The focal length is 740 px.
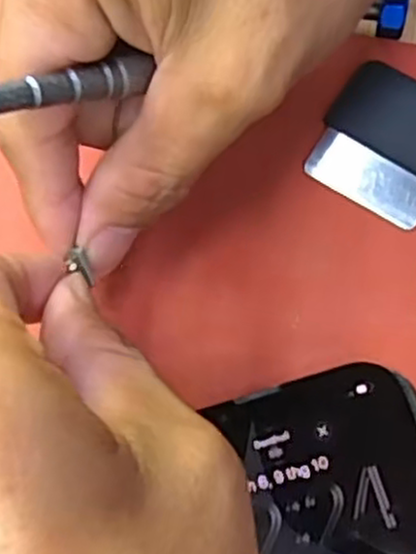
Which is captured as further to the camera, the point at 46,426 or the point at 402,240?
the point at 402,240

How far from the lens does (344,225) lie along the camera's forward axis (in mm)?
215

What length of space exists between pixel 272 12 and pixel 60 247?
7.9 cm

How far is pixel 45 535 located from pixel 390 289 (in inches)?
5.22

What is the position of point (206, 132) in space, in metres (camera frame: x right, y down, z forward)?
(0.000, -0.033, 0.163)

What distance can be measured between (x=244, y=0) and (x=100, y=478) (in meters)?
0.095

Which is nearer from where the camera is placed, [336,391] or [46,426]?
[46,426]

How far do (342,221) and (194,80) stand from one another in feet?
0.252

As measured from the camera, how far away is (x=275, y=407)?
0.191 meters

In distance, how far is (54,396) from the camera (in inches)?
4.42

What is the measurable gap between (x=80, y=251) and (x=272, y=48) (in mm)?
71

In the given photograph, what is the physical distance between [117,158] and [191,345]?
0.199 ft

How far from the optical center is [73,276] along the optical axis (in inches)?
7.12

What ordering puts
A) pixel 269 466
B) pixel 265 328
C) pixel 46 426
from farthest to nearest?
pixel 265 328 > pixel 269 466 > pixel 46 426

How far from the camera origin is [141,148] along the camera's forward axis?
6.71 inches

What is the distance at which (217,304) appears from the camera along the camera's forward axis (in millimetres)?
211

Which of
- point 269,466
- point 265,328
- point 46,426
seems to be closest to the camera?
point 46,426

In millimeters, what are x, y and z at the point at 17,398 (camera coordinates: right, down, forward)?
(-27, 17, 107)

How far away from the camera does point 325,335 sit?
0.209 meters

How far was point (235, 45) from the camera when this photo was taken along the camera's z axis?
0.497 ft

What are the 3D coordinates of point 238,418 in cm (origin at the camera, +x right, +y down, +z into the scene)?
(0.7, 3.4, 19.1)

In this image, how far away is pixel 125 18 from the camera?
146mm
